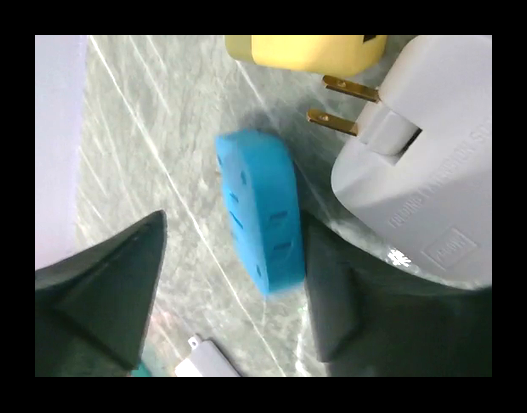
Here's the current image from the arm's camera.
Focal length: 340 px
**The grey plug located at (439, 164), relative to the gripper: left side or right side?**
right

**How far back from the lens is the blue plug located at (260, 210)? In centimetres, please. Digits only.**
12.5

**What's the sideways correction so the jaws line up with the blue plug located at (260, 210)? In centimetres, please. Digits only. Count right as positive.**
1.2

